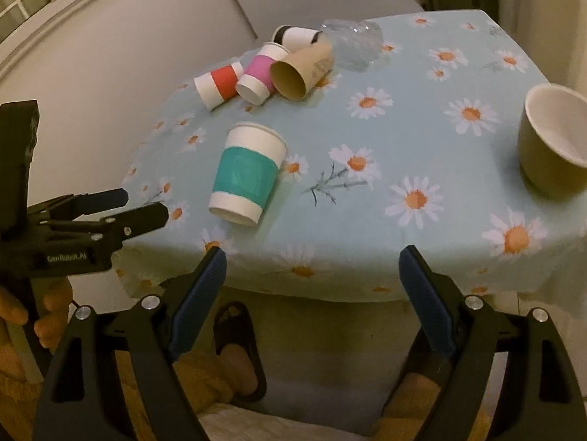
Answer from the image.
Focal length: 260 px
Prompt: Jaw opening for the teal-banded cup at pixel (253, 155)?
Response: My estimate is 6.0 centimeters.

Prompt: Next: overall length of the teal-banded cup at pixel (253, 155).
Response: Estimated 10.3 centimeters.

